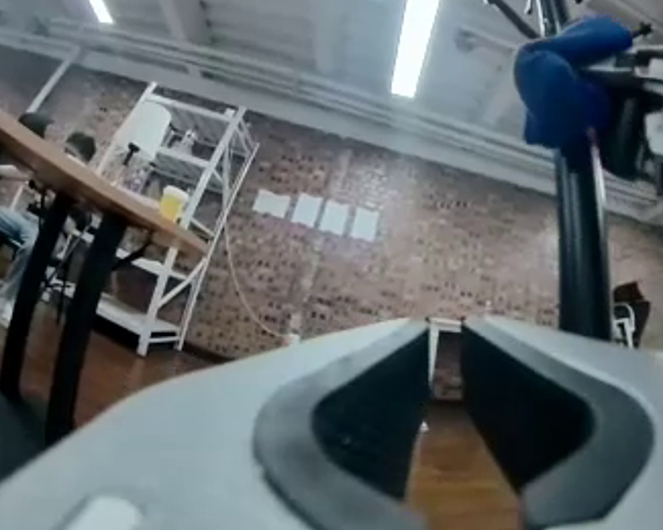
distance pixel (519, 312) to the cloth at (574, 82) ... 278.4 cm
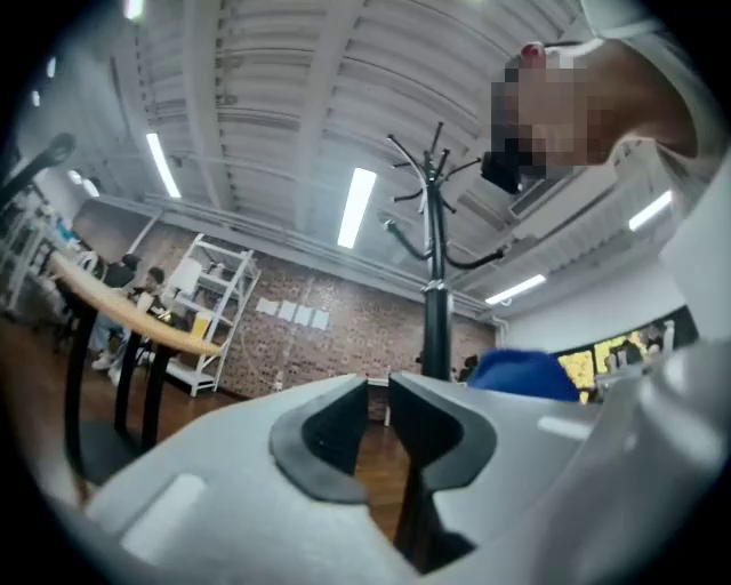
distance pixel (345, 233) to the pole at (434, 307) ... 190.7 cm
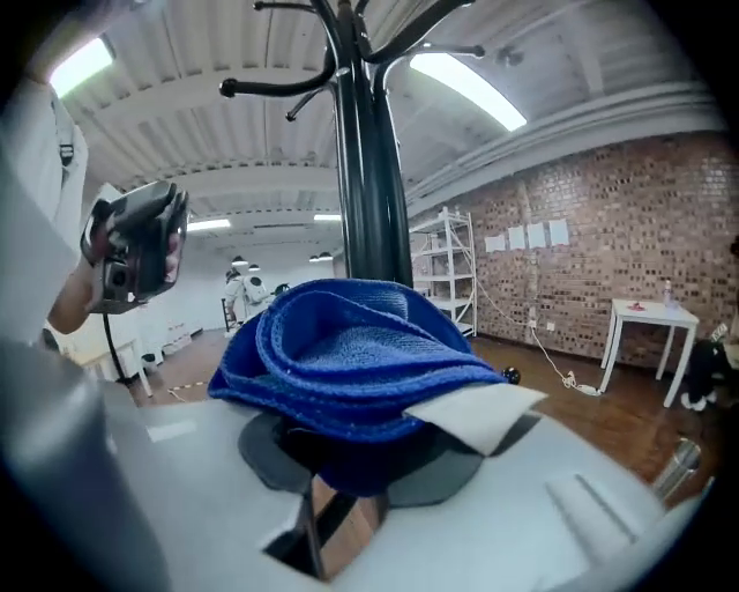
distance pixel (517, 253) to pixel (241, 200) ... 459.4 cm
